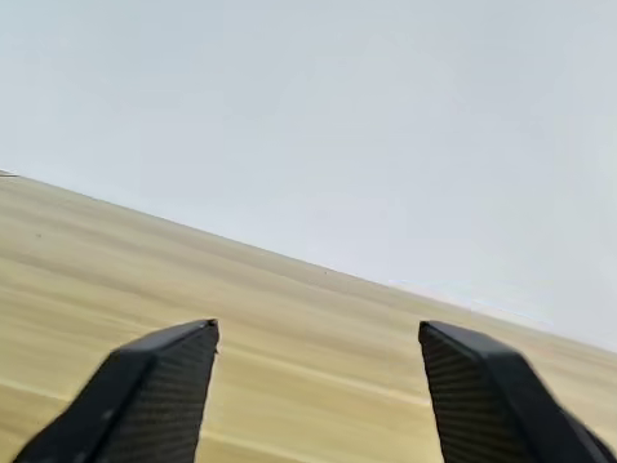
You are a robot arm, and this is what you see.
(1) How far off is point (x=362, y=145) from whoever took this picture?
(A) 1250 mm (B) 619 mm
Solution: (B) 619 mm
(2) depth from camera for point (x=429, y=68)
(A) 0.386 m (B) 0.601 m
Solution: (B) 0.601 m
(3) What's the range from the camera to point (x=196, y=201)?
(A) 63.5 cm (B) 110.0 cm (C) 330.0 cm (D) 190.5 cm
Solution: (A) 63.5 cm
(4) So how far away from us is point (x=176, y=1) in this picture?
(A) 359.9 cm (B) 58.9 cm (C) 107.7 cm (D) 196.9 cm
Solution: (B) 58.9 cm
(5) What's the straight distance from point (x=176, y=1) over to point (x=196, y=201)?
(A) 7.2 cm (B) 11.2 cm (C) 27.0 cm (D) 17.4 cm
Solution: (C) 27.0 cm
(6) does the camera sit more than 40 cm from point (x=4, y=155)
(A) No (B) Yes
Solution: (B) Yes
